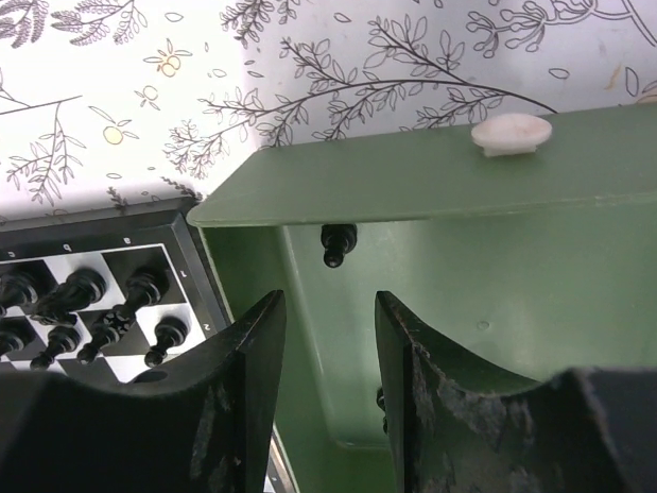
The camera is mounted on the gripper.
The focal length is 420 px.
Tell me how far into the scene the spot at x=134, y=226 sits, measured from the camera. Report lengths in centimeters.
approximately 17.9 cm
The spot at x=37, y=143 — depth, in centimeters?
approximately 18.3 cm
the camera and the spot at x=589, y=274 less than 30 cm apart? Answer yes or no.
yes
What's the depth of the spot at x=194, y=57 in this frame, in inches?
approximately 6.1 in
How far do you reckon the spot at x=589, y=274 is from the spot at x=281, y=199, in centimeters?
approximately 14.1 cm
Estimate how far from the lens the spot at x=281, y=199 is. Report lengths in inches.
approximately 4.6 in
